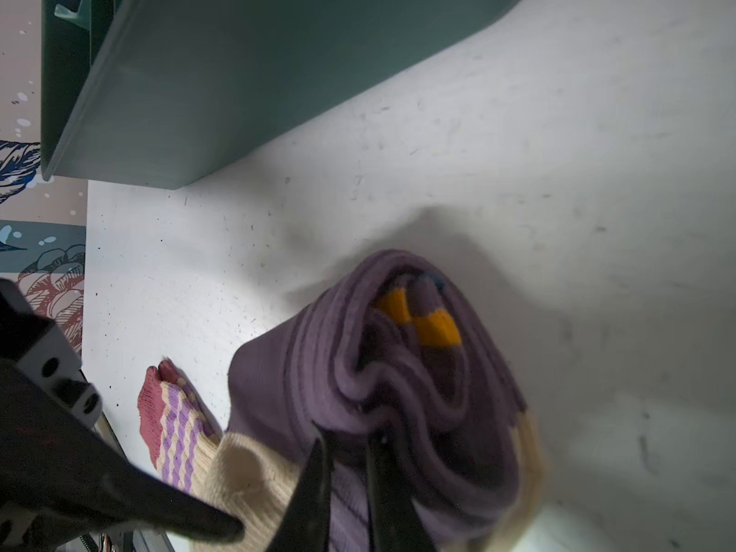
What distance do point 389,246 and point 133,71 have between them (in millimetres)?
101

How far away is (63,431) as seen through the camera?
7.3 cm

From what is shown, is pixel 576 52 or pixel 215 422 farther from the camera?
pixel 215 422

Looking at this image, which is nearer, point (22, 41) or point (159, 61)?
point (159, 61)

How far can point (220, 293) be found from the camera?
0.683 feet

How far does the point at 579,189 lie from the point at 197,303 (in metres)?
0.24

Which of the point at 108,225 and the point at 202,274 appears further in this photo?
the point at 108,225

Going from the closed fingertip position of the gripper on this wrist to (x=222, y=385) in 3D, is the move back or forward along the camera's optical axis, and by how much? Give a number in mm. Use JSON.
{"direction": "forward", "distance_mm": 114}

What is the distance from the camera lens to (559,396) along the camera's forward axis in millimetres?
90

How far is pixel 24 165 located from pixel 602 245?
2.585ft

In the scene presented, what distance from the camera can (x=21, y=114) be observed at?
0.48 m

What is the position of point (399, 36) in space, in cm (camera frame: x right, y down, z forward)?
(0.9, -6.9, 9.4)

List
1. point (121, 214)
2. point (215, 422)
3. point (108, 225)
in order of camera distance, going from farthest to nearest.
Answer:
point (108, 225), point (121, 214), point (215, 422)

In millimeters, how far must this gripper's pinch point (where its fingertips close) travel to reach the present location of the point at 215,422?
165

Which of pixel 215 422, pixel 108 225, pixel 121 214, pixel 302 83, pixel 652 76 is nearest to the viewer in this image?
pixel 652 76

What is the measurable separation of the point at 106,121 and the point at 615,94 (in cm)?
17.8

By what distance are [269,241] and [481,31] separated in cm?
12.9

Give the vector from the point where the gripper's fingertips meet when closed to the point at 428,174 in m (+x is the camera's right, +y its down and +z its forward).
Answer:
(0.028, -0.082, 0.014)

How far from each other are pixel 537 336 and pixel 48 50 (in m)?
0.34

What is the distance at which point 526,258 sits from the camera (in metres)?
0.09

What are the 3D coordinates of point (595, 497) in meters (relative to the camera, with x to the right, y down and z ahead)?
(0.060, 0.055, 0.086)

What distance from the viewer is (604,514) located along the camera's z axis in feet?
0.28

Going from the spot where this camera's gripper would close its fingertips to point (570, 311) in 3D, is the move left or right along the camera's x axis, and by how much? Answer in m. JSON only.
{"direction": "right", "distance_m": 0.061}

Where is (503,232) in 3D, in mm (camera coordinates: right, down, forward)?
(40, -12, 96)

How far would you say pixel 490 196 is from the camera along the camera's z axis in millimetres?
97

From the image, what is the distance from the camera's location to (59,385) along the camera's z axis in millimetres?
112

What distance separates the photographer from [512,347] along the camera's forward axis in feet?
0.32
